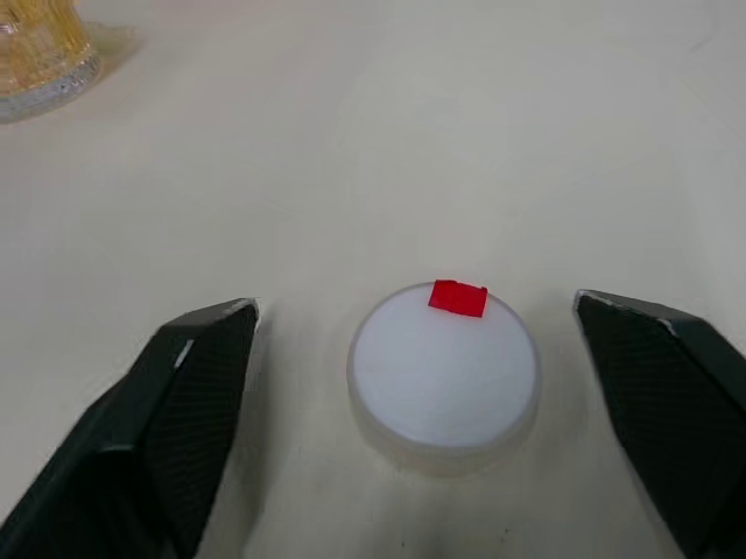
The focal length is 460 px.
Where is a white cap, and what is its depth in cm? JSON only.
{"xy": [445, 375], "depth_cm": 8.5}
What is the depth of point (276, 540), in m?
0.08
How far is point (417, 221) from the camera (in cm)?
12.5
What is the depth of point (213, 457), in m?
0.08
